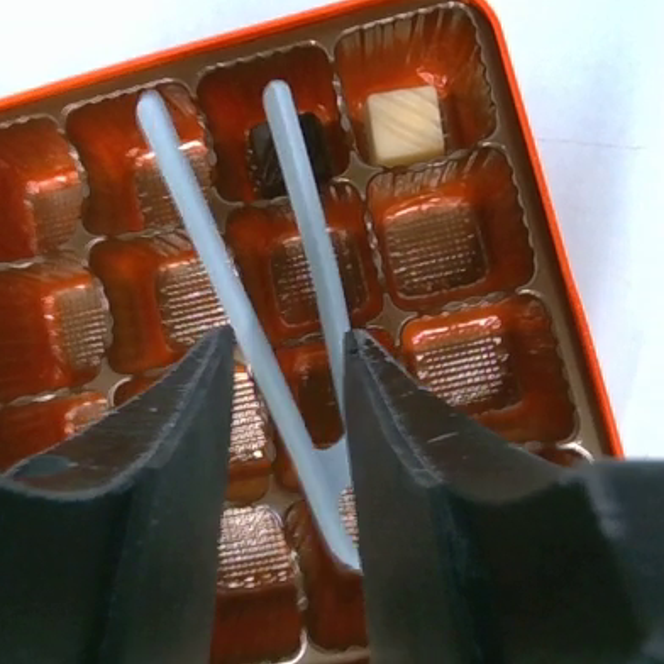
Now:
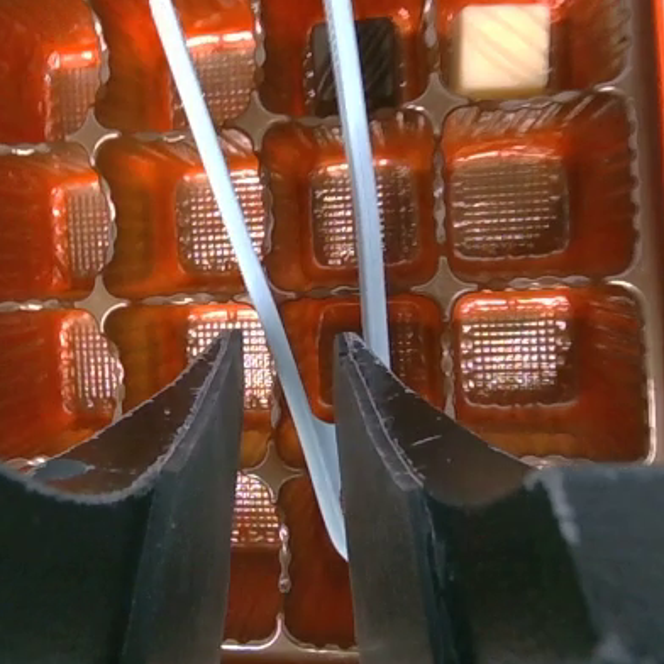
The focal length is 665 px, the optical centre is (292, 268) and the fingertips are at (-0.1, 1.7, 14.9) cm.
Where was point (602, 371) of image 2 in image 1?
[537, 373]
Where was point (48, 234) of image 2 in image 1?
[45, 337]
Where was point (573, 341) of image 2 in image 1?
[510, 352]
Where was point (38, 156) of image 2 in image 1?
[33, 268]
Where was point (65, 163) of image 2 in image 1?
[56, 271]
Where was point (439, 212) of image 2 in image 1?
[377, 260]
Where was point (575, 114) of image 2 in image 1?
[469, 166]
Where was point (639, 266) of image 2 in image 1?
[539, 275]
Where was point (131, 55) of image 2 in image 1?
[102, 172]
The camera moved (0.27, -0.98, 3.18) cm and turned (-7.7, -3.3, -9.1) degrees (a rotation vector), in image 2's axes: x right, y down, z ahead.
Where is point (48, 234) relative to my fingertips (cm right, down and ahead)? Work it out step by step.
Same point in image 1: (45, 337)
Lens distortion: small
With the camera's turn undone = (45, 337) rotated by (7.7, 3.3, 9.1) degrees = (87, 211)
Disparity in x = 87 - 48 = 39 px
Pixels from centre = 87 - 292 = -205 px
Depth = (focal length * move right - pixels from centre * move ahead) / disparity = (665 * 0.27 - (-205) * 3.18) / 39 = (179.55 - (-651.9)) / 39 = 831.45 / 39 = 21.3 cm
Right of the camera = (x - centre x) * depth / focal length = (48 - 292) * 21.3 / 665 = -7.8 cm
Down from the camera = (y - centre y) * depth / focal length = (234 - 268) * 21.3 / 665 = -1.1 cm
From the fingertips = (right, down, depth) - fingertips = (-7.8, -1.1, 21.3) - (-0.1, 1.7, 14.9) = (-7.7, -2.8, 6.4) cm
Between the fingers? no
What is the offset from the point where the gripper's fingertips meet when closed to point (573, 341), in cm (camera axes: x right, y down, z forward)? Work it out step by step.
Same point in image 1: (510, 352)
Lens distortion: small
With the camera's turn undone = (510, 352) rotated by (7.7, 3.3, 9.1) degrees = (541, 300)
Disparity in y = 300 - 341 = -41 px
Pixels from centre = 300 - 268 = 32 px
Depth = (focal length * move down - pixels from centre * move ahead) / disparity = (665 * (-0.98) - 32 * 3.18) / (-41) = (-651.7 - 101.76) / (-41) = -753.46 / (-41) = 18.4 cm
Right of the camera = (x - centre x) * depth / focal length = (573 - 292) * 18.4 / 665 = 7.8 cm
Down from the camera = (y - centre y) * depth / focal length = (341 - 268) * 18.4 / 665 = 2.0 cm
From the fingertips = (right, down, depth) - fingertips = (7.8, 2.0, 18.4) - (-0.1, 1.7, 14.9) = (7.9, 0.3, 3.5) cm
Between the fingers? no
